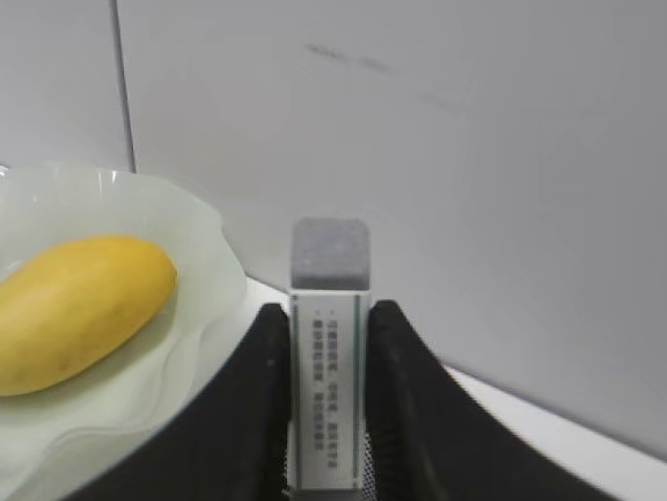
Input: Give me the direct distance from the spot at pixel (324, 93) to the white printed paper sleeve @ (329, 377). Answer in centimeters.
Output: 19.0 cm
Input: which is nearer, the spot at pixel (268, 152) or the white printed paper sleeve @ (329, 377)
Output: The white printed paper sleeve @ (329, 377)
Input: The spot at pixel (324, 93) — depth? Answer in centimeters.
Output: 27.2 cm
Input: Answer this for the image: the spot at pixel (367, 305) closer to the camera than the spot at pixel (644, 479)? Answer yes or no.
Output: Yes
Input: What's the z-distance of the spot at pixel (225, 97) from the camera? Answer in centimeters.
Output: 30.2 cm
